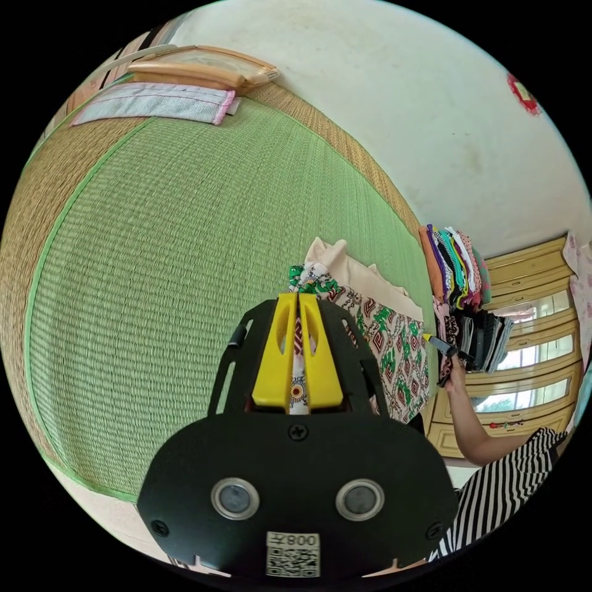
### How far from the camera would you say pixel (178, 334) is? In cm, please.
17.9 centimetres.

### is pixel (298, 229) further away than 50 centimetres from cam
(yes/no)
no

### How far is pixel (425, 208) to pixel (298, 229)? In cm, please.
About 132.0 centimetres.

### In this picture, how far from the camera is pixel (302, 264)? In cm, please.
Looks like 31.5 centimetres.

